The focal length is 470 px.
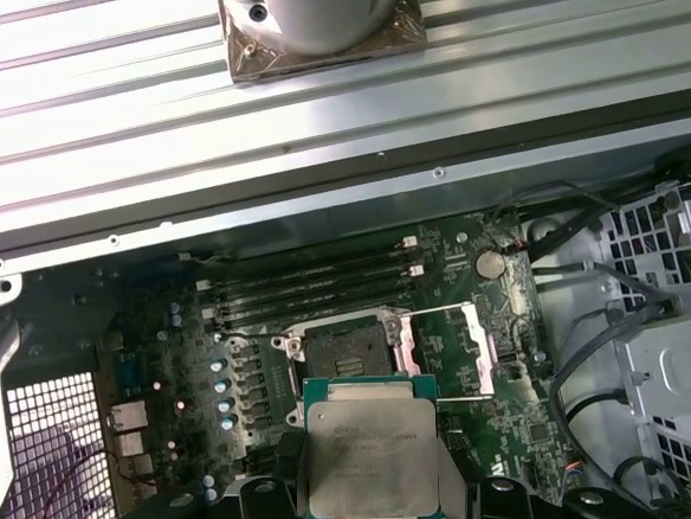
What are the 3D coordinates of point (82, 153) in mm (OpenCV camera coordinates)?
(-209, -84, 371)

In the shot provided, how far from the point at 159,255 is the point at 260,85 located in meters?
0.17

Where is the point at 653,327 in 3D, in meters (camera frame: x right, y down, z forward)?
(0.169, 0.037, 0.254)

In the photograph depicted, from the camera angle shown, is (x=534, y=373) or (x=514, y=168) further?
(x=534, y=373)

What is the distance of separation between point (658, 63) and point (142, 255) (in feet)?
1.30

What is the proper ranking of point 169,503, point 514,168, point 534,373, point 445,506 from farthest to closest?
point 534,373, point 514,168, point 445,506, point 169,503

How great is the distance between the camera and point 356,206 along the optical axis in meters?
0.26

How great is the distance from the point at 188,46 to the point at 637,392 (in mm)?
397

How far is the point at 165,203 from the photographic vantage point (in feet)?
0.64

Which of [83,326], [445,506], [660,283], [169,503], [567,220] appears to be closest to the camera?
[169,503]

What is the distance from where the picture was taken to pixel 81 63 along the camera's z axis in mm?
377

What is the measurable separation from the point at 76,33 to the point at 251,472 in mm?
367

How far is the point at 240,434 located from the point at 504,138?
26.1cm

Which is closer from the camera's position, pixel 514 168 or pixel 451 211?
pixel 514 168

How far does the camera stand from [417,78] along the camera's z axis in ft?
1.23

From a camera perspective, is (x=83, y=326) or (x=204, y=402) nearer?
(x=83, y=326)

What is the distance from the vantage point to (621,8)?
0.37 meters

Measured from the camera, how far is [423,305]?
33.7 cm

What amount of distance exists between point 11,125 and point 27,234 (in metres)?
0.24

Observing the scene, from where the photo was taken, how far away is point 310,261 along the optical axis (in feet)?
1.12

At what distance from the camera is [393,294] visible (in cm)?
33.6

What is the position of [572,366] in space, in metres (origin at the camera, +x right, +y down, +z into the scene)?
(0.142, 0.067, 0.291)

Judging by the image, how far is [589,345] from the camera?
0.28 m
